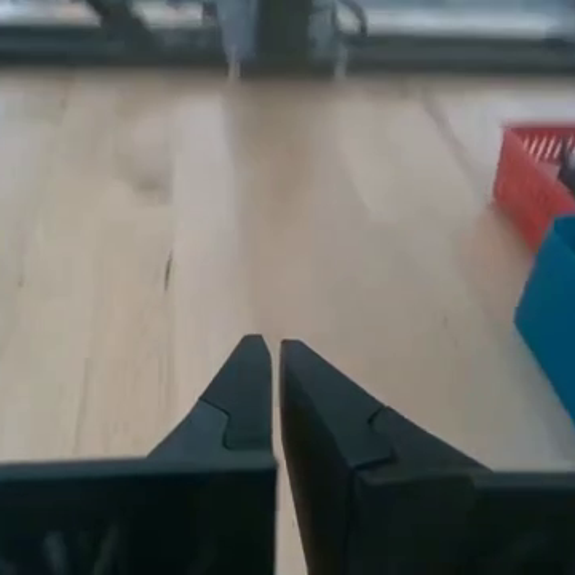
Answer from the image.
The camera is 229mm above the tabletop.
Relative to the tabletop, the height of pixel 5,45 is 18mm.
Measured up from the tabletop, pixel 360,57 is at 16mm.
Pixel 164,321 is 0mm above the tabletop.
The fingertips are 139mm off the tabletop.
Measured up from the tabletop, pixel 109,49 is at 18mm.
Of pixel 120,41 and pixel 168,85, pixel 120,41 is higher.
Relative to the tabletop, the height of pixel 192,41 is 24mm.
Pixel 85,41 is 21mm above the tabletop.
